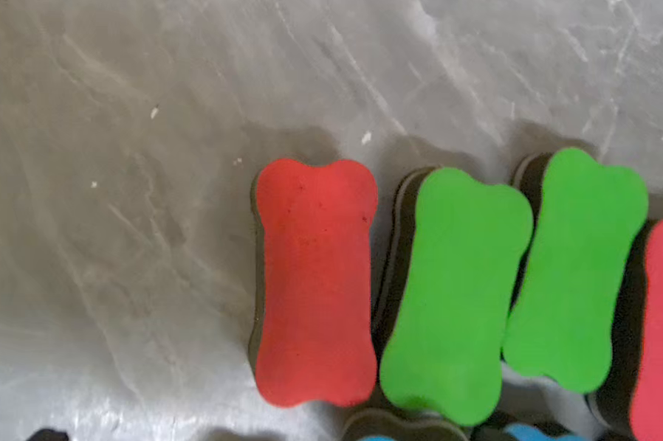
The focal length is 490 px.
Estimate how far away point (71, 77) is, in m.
0.17
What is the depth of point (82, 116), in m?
0.17
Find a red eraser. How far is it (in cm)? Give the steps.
Location: (313, 348)
Endpoints: (261, 282), (370, 283)
Apparent size = √((370 - 261)² + (283 - 282)²) = 109 px
Physical size ≈ 3.4 cm
Distance = focal length × physical size / apparent size = 490 × 3.4 / 109 = 15.3 cm
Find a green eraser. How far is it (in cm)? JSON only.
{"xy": [461, 237], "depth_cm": 15.8}
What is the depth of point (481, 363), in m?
0.16
